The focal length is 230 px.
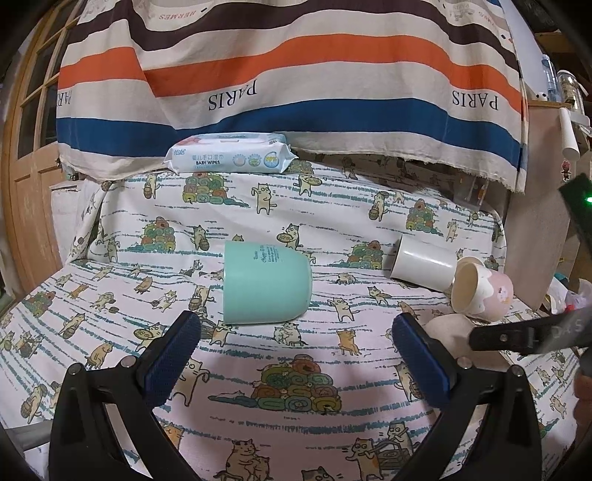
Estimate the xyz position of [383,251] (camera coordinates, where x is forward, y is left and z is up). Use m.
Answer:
(0.418, -0.171, -0.008)

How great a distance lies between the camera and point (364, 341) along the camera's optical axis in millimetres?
239

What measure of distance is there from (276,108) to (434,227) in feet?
1.298

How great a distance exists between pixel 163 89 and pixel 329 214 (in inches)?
15.66

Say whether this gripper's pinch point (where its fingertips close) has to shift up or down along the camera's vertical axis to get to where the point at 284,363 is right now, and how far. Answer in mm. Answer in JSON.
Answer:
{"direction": "down", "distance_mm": 77}

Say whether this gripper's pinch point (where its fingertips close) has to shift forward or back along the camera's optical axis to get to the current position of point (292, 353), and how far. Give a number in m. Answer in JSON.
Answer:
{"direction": "forward", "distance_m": 0.083}

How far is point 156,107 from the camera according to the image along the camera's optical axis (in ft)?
1.003

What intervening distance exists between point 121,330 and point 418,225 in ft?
1.658

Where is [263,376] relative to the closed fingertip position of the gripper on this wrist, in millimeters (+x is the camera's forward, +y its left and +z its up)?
(52, 28, -83)

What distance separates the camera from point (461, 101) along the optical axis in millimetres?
317

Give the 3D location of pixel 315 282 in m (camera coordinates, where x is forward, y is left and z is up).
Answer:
(0.353, -0.032, -0.054)

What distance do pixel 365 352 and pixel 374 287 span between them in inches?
5.97

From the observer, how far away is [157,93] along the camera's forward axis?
29.9 centimetres

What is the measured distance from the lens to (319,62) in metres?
0.312

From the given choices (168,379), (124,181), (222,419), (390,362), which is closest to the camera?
(168,379)

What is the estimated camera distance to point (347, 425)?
13.9 centimetres

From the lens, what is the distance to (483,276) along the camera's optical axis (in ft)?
0.809

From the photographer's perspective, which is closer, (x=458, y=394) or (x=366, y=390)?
(x=458, y=394)

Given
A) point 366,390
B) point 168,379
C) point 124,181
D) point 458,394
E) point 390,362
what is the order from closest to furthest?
point 458,394, point 168,379, point 366,390, point 390,362, point 124,181

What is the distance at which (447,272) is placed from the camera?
1.062 ft

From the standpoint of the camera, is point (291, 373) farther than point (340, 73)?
No

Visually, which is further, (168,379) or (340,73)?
(340,73)

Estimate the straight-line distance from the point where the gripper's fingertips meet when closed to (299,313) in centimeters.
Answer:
11.9

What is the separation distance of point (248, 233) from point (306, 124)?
0.755 ft

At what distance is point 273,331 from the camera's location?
9.58 inches

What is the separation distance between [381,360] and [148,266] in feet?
1.253

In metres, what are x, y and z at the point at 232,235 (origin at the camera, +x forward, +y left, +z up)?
(0.380, 0.107, 0.020)
